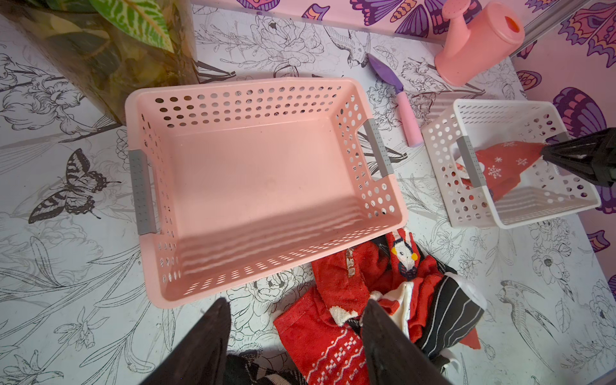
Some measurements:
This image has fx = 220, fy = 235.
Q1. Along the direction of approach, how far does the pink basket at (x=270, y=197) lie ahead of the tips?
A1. 21.5 centimeters

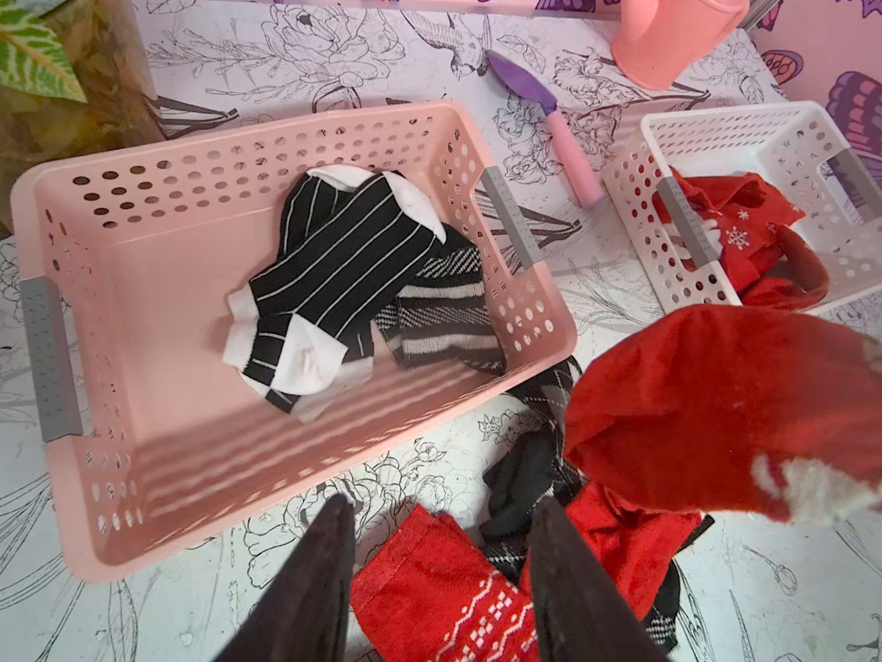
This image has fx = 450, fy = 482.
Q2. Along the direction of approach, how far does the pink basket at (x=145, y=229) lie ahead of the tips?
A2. 24.2 centimeters

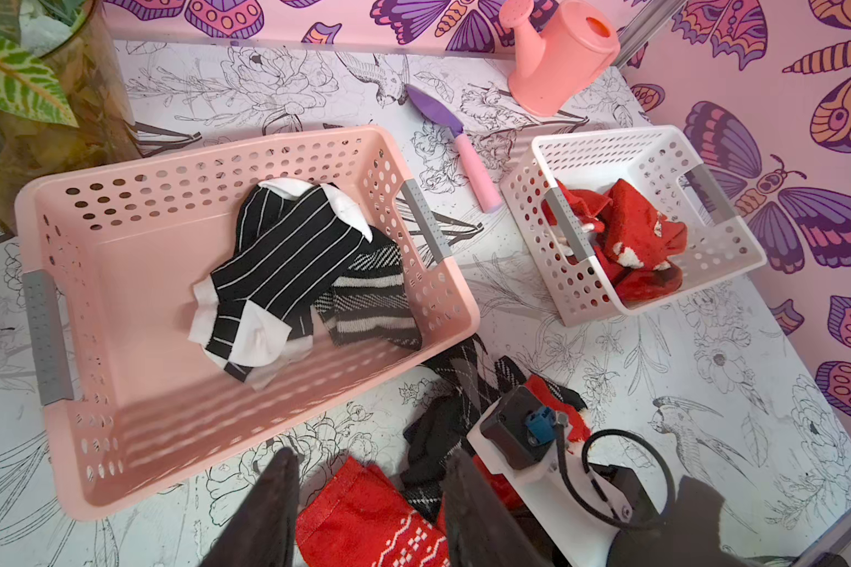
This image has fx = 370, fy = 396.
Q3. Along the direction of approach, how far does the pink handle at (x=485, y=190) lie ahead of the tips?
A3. 38.6 centimeters

